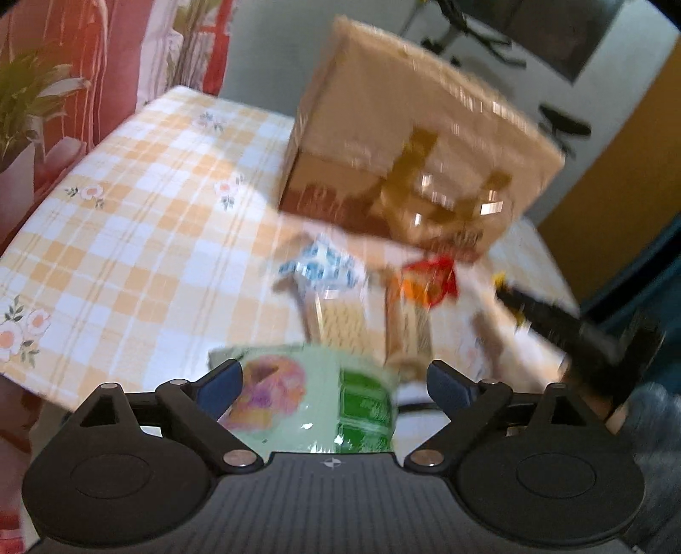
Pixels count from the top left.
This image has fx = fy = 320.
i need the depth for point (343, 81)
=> approx. 9.2 in
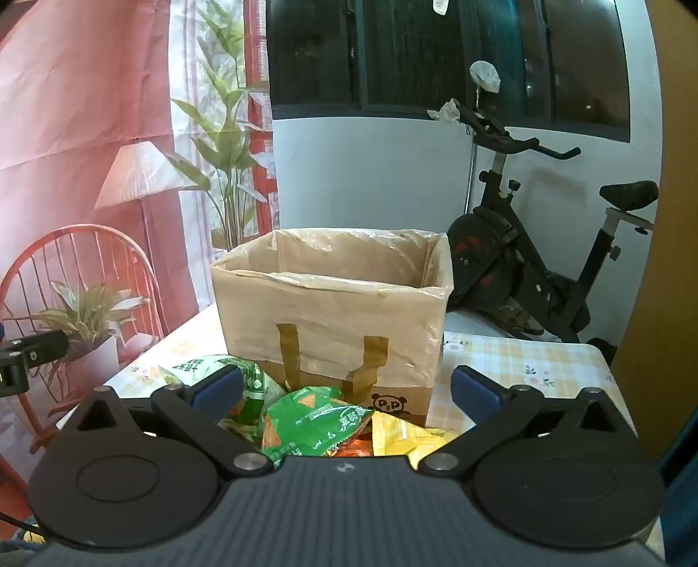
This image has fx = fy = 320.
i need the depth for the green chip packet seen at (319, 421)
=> approx. 11.5 in
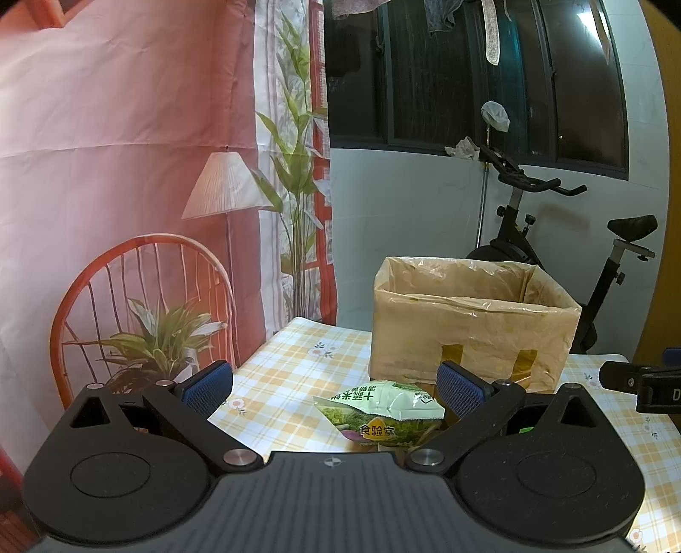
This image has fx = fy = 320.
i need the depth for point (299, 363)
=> approx. 25.5 in
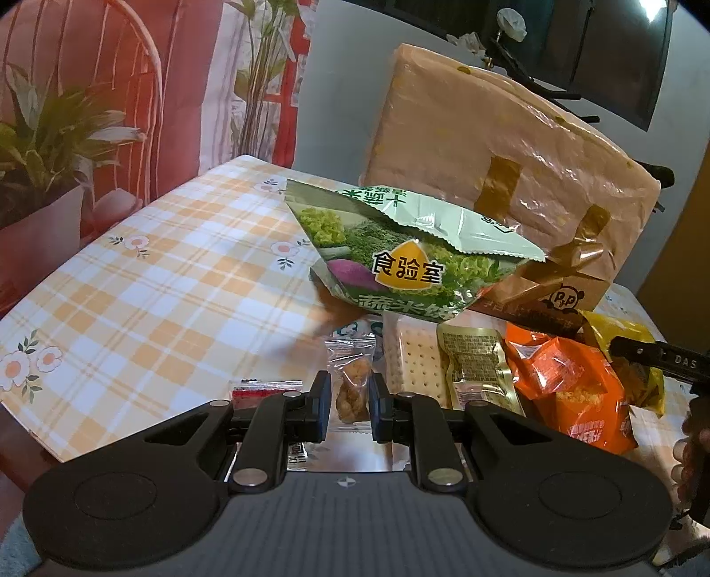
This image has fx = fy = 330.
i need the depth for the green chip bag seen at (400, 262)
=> approx. 7.3 in
